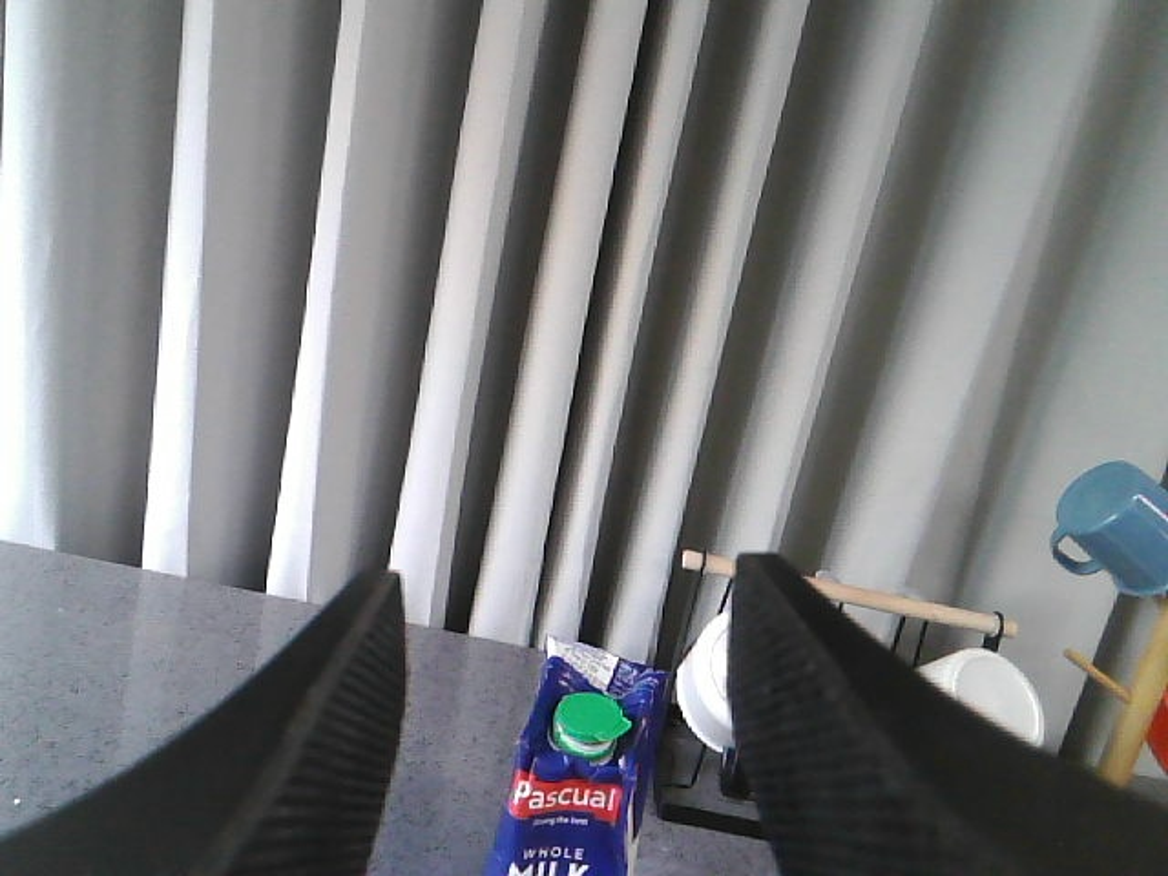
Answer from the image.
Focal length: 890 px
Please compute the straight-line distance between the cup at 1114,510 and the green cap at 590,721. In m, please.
roughly 0.436 metres
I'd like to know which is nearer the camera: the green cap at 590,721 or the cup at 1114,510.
the green cap
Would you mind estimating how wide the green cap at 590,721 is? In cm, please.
roughly 3.0 centimetres
